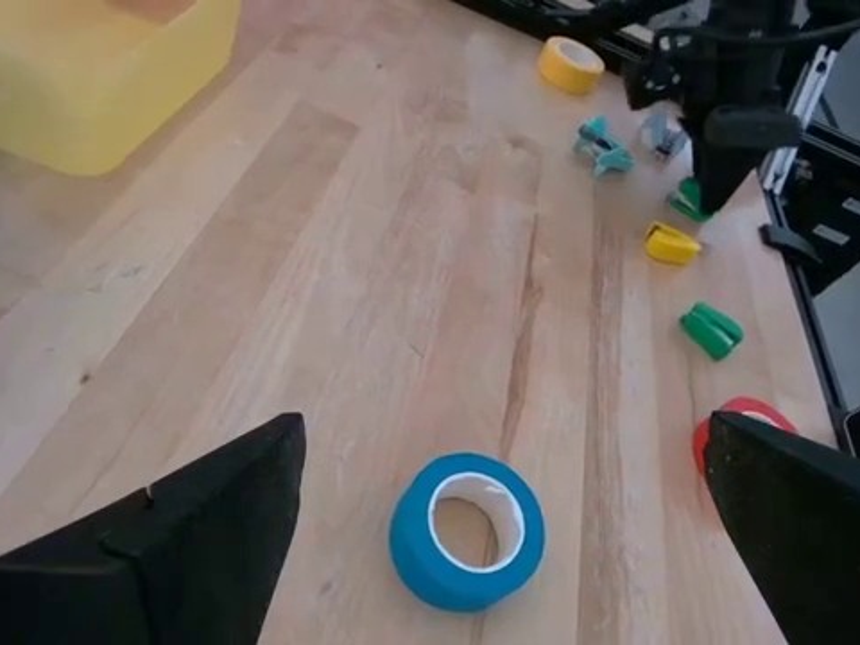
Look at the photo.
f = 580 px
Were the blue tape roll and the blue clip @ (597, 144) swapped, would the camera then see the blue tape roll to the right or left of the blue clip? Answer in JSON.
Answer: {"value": "right"}
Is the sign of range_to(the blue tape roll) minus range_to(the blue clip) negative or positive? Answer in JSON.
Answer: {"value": "negative"}
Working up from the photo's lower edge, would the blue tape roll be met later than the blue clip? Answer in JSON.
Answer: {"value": "no"}
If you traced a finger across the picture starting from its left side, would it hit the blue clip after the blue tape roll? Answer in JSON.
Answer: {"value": "yes"}
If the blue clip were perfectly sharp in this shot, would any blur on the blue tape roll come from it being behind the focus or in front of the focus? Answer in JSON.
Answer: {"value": "in front of the focus"}
